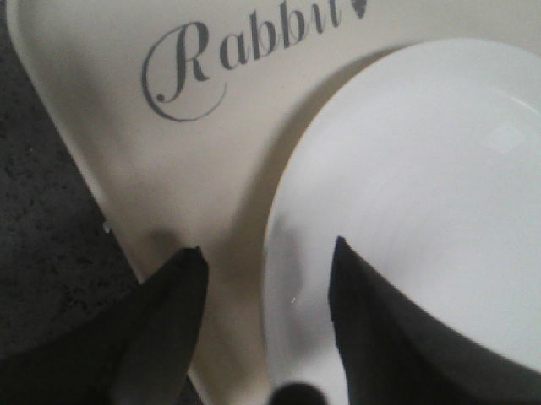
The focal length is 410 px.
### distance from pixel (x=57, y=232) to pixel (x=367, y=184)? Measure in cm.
~10.9 centimetres

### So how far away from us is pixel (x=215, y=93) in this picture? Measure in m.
~0.148 metres

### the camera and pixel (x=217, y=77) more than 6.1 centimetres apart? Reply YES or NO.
YES

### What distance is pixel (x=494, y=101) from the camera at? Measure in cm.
~17.8 centimetres

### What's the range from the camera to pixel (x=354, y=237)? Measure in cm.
~15.6 centimetres

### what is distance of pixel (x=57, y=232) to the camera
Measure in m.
~0.130 metres

